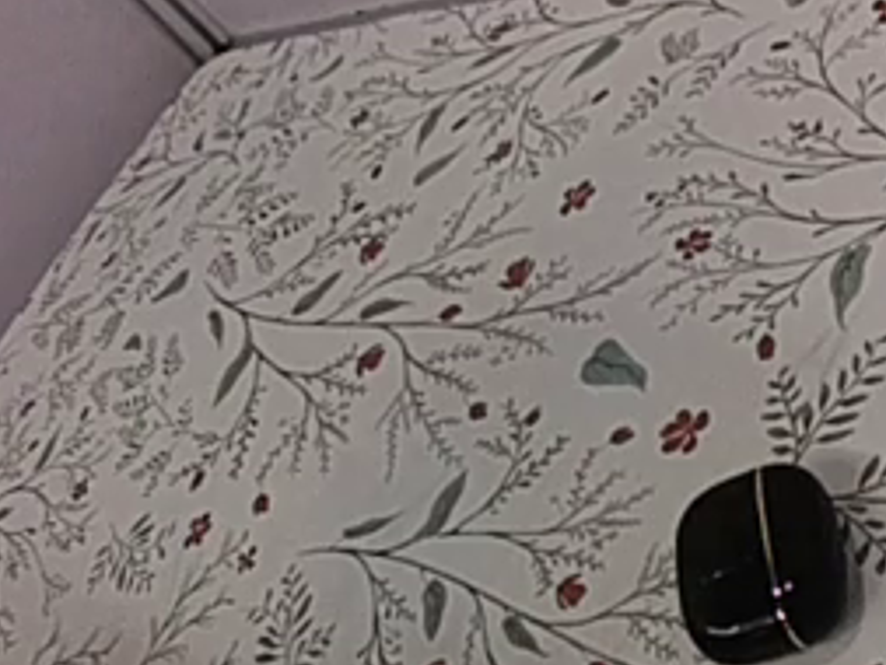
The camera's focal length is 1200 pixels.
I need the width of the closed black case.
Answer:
Roughly 4.6 cm
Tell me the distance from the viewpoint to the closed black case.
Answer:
Roughly 29.5 cm
